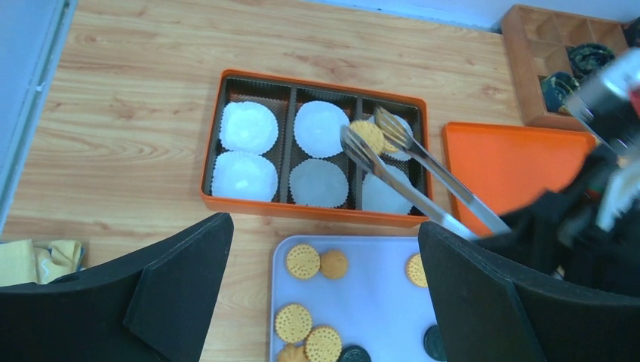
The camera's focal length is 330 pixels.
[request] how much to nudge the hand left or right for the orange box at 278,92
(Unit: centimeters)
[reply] 7.8 centimeters left
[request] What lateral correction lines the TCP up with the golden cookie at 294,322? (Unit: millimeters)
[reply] 40 millimeters left
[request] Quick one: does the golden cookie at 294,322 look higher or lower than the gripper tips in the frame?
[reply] Lower
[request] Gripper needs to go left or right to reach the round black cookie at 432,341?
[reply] Right
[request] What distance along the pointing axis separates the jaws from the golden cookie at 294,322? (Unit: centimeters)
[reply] 4.9 centimeters
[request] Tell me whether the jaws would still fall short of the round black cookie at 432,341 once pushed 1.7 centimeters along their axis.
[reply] Yes
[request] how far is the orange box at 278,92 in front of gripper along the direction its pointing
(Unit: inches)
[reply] 13.7 inches
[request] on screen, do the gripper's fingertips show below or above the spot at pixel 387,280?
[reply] Above
